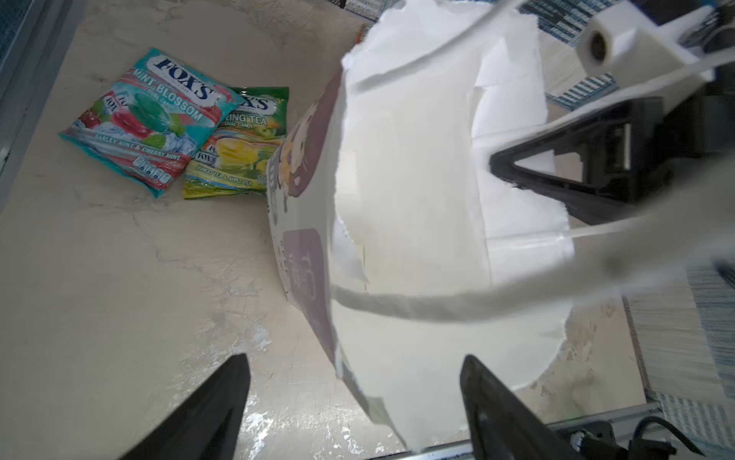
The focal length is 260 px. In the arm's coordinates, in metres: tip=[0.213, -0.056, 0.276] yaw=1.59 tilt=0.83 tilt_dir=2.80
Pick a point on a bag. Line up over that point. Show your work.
Bag: pixel (144, 128)
Where the gripper would land: (275, 327)
Gap right in the picture ≈ -0.172 m
Gap up in the picture ≈ 0.214 m
Picture right, in the arm's axes = (cos(yaw), sin(yaw)) = (cos(1.59), sin(1.59)) = (-0.019, 1.000)
Picture up, in the arm's axes = (-sin(yaw), cos(yaw)) = (-1.000, -0.019)
Move = gap right · picture right + gap up · picture up = -0.172 · (-0.019, 1.000) + 0.214 · (-1.000, -0.019) = (-0.211, -0.176) m
Goal = tip + move = (0.213, -0.056) + (-0.211, -0.176) = (0.002, -0.232) m
Length of the move = √((-0.211)² + (-0.176)²) = 0.275 m
Lined up before the move (within 0.02 m)? 0.275 ≥ 0.02, so no
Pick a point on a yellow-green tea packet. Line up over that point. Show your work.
Yellow-green tea packet: pixel (226, 170)
Where the gripper would land: (275, 327)
Gap right in the picture ≈ -0.079 m
Gap up in the picture ≈ 0.182 m
Picture right, in the arm's axes = (cos(yaw), sin(yaw)) = (cos(1.59), sin(1.59)) = (-0.019, 1.000)
Picture up, in the arm's axes = (-sin(yaw), cos(yaw)) = (-1.000, -0.019)
Move = gap right · picture right + gap up · picture up = -0.079 · (-0.019, 1.000) + 0.182 · (-1.000, -0.019) = (-0.180, -0.082) m
Goal = tip + move = (0.213, -0.056) + (-0.180, -0.082) = (0.033, -0.138) m
Length of the move = √((-0.180)² + (-0.082)²) = 0.198 m
Lined up before the move (within 0.02 m)? 0.198 ≥ 0.02, so no
